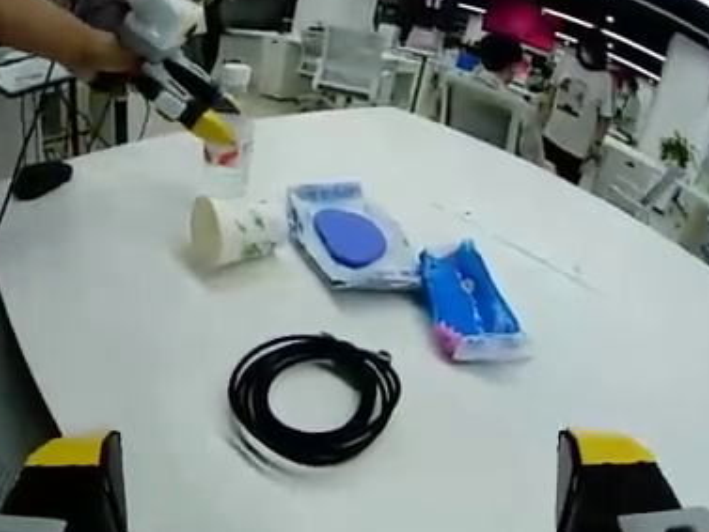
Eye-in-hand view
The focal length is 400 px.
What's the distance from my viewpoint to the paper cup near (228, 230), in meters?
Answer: About 0.350m
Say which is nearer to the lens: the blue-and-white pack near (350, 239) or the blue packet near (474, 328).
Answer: The blue packet
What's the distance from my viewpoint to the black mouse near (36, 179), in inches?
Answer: About 16.8in
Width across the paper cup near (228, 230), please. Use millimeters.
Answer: About 59mm
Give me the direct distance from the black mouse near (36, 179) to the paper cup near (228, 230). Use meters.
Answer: About 0.340m
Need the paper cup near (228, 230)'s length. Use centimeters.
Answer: About 9.5cm
